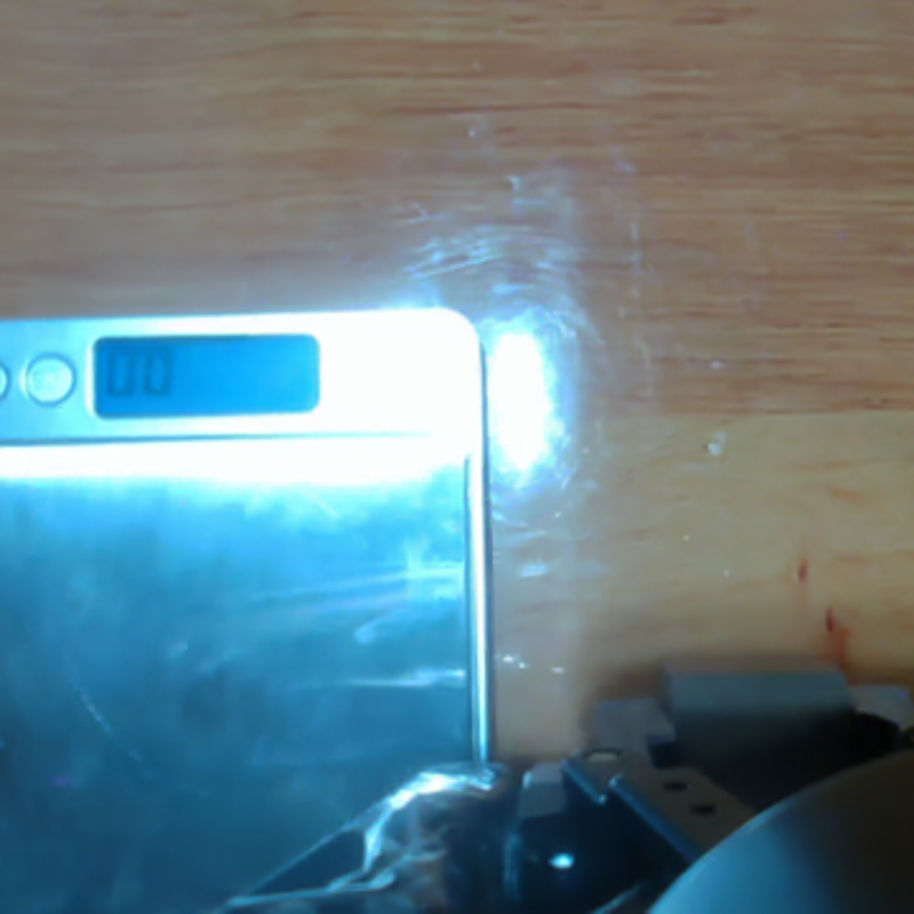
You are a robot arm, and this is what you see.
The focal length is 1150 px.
Input: Does moving the scale seen at (209,521) to the image centre require decreasing its x-coordinate?
Output: No
Input: Suppose someone pokes the blue display so it slides left in the picture; does it go toward the centre or away from the centre of the frame?
Output: Away from the centre
